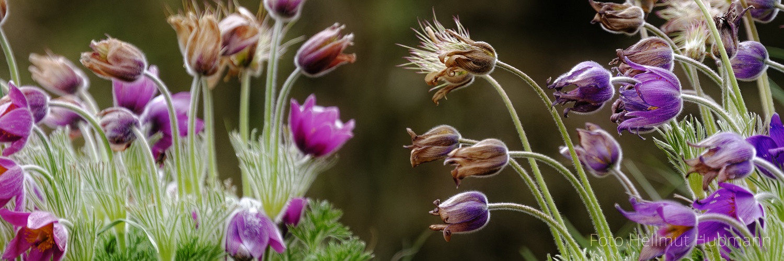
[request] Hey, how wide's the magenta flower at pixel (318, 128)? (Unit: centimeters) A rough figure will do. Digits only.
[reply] 4
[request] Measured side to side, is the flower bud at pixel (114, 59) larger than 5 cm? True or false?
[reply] false
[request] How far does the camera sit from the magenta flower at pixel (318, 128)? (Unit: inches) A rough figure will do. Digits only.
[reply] 19
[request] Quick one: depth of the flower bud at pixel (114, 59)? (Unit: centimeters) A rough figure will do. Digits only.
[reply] 41
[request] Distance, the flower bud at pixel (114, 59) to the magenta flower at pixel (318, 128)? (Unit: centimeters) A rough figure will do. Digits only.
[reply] 14
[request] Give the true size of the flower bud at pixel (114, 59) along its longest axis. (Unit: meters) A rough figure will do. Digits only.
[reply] 0.04
